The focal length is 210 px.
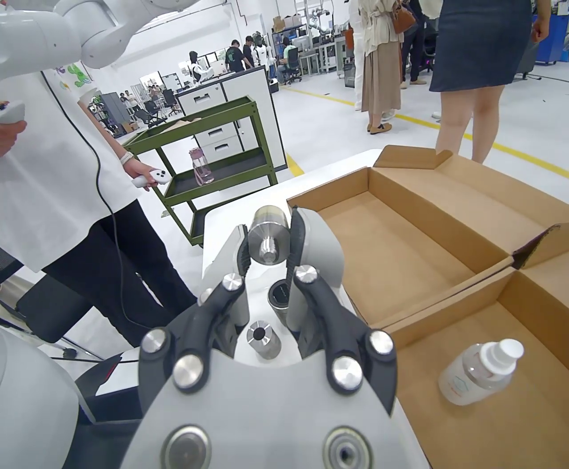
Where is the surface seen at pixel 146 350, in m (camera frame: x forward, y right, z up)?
(0.066, -0.042, -0.040)

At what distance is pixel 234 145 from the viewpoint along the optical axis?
77.29 inches

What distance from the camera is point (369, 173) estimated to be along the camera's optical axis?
48.8cm

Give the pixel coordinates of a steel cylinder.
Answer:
(265, 236)

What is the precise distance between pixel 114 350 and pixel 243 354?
117.3 cm

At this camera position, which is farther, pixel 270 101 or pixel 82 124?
pixel 270 101

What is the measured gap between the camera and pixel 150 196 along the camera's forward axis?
8.457 feet

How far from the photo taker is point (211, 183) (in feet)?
3.87

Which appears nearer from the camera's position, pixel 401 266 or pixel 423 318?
pixel 423 318

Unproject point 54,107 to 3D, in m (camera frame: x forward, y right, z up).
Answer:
(0.428, -0.489, 0.263)

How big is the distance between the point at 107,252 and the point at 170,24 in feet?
22.49

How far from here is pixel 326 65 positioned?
207.79 inches

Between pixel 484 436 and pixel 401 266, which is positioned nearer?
pixel 484 436

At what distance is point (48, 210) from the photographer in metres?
0.42

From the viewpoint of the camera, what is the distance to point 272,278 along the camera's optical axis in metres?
0.39

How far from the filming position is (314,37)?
4.97 metres

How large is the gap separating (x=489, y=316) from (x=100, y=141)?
871mm

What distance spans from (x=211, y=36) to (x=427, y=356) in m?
7.05
